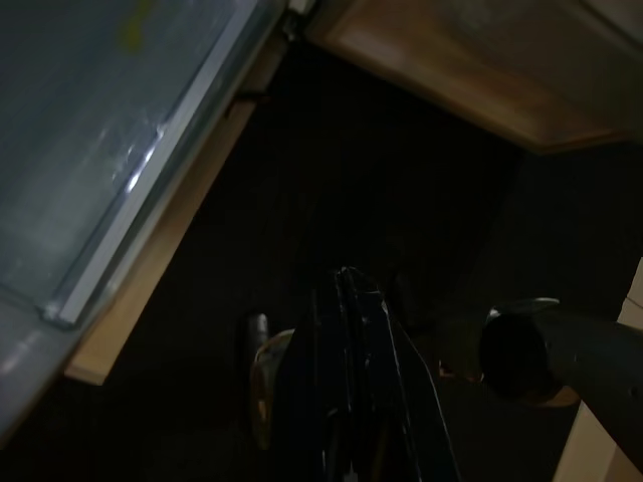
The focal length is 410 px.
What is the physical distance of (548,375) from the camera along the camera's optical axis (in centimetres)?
30.6

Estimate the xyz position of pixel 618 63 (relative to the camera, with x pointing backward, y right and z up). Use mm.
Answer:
(-339, 243, 147)

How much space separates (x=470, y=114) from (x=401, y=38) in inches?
8.66

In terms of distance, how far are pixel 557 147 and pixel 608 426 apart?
1.895ft

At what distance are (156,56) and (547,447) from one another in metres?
1.006

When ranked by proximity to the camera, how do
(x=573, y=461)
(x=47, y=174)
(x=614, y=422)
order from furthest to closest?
(x=573, y=461), (x=47, y=174), (x=614, y=422)

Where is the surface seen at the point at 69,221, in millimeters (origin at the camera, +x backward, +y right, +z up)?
(-461, -300, 20)

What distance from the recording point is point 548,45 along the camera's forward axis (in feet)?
1.122

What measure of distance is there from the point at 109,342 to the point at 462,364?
467 mm

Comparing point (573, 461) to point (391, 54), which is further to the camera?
point (573, 461)

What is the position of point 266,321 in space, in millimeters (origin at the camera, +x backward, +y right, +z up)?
(-639, -99, -132)

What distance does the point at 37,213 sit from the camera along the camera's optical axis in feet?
1.457

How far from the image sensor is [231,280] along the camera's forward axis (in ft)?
2.036

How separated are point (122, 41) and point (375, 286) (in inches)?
19.78

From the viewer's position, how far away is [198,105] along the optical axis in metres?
0.303

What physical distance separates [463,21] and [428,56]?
0.760ft

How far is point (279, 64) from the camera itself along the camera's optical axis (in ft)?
2.009

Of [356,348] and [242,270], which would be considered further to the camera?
[242,270]

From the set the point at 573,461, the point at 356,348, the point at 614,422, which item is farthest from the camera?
the point at 573,461

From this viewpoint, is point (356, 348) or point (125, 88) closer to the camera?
point (356, 348)

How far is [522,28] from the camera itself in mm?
331

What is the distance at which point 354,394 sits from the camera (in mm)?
69

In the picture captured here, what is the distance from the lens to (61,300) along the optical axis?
0.857 feet
